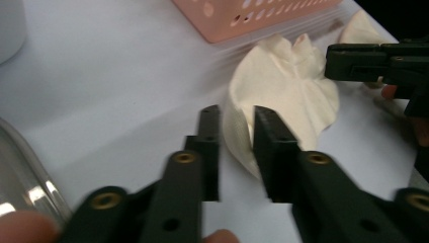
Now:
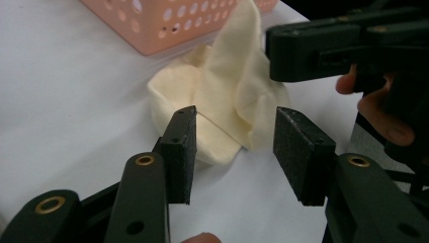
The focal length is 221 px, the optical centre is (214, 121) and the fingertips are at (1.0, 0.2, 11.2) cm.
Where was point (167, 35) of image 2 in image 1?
[238, 24]
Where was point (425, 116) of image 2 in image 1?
out of view
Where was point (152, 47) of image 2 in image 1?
[219, 35]
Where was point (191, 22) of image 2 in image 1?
[264, 12]
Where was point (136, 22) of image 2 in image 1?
[210, 6]
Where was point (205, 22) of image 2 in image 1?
[276, 13]
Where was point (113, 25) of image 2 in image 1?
[181, 5]
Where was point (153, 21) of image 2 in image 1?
[231, 8]
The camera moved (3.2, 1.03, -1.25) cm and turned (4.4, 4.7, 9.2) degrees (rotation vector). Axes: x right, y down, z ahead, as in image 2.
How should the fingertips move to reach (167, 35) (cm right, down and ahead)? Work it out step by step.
In image 1: (238, 24)
Lens distortion: small
With the camera's turn undone = (238, 24) rotated by (-4.4, -4.7, -9.2) degrees = (205, 43)
Shift in x = 205 - 167 = 38 px
Pixels from centre = 205 - 214 = -9 px
Depth = (focal length * move right - pixels from centre * move ahead) / shift = (221 * 3.2 - (-9) * (-1.25)) / 38 = (707.2 - 11.25) / 38 = 695.95 / 38 = 18.3 cm
Right of the camera = (x - centre x) * depth / focal length = (167 - 214) * 18.3 / 221 = -3.9 cm
Down from the camera = (y - centre y) * depth / focal length = (35 - 121) * 18.3 / 221 = -7.1 cm
From the fingertips = (right, down, depth) - fingertips = (-3.9, -7.1, 18.3) - (1.0, 0.2, 11.2) = (-4.9, -7.3, 7.1) cm
Would closing now pinch that exact spot? no
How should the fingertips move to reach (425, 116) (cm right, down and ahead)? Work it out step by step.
In image 1: out of view, so can't triangulate
Depth: about 12.9 cm
Right of the camera: about 12.5 cm
Down from the camera: about -0.3 cm
From the fingertips = (right, down, depth) - fingertips = (12.5, -0.3, 12.9) - (1.0, 0.2, 11.2) = (11.5, -0.5, 1.7) cm
Would closing now pinch that exact spot? no
